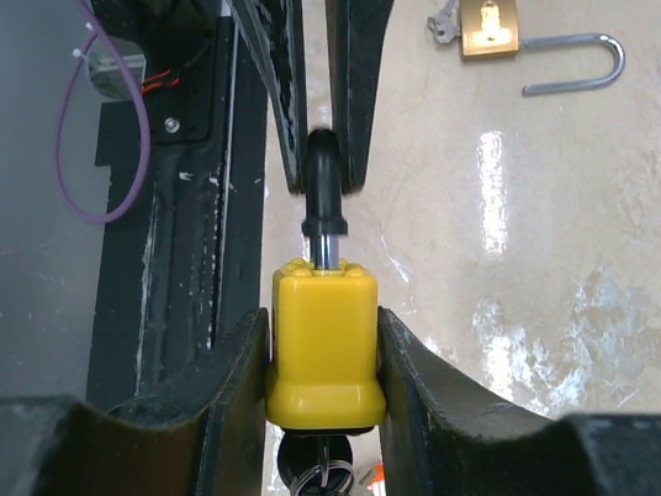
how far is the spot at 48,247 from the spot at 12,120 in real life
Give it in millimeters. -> 148
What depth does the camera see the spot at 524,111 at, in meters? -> 0.399
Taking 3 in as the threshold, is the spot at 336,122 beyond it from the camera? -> Yep.
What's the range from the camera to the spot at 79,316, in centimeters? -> 42.7
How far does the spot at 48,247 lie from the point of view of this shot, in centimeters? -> 44.9
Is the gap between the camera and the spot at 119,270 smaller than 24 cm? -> Nope.
